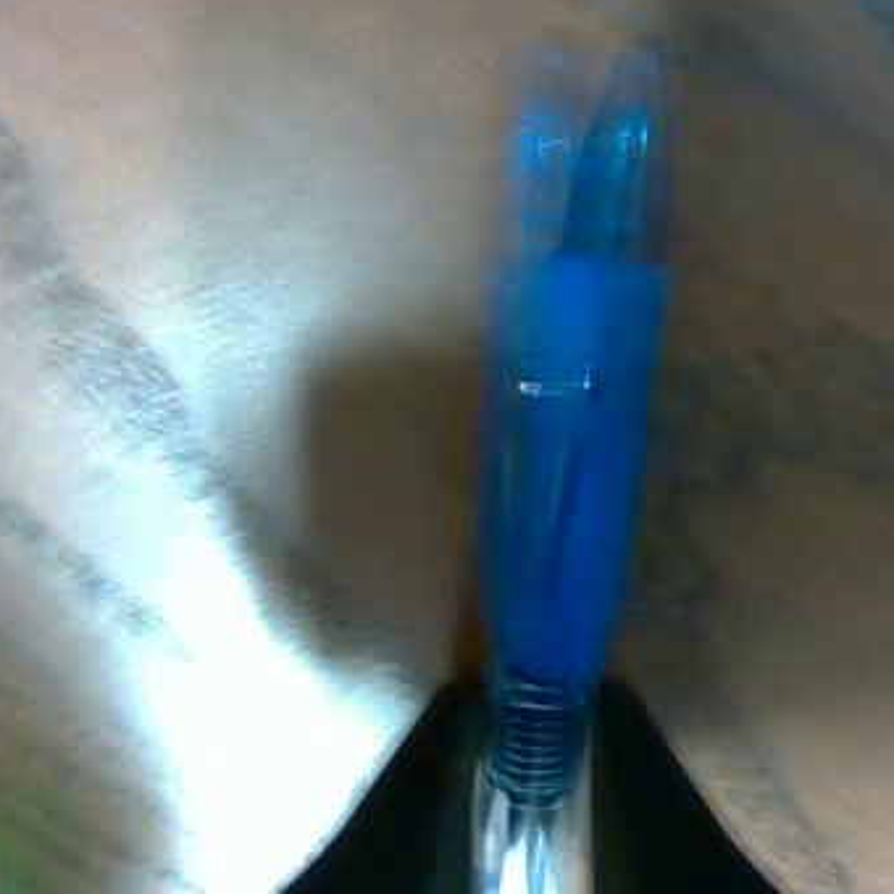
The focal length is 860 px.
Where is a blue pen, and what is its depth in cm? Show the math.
Position in the image: (582, 298)
Opposite edges: (481, 459), (640, 480)
Size in pixels = √((640 − 481)² + (480 − 459)²) = 160 px
Real size ≈ 1.6 cm
Distance = focal length × real size ÷ size in pixels = 860 × 1.6 ÷ 160 = 8.6 cm
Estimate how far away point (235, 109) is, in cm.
7.6
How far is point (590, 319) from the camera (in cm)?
8.0
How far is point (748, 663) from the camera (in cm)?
9.6
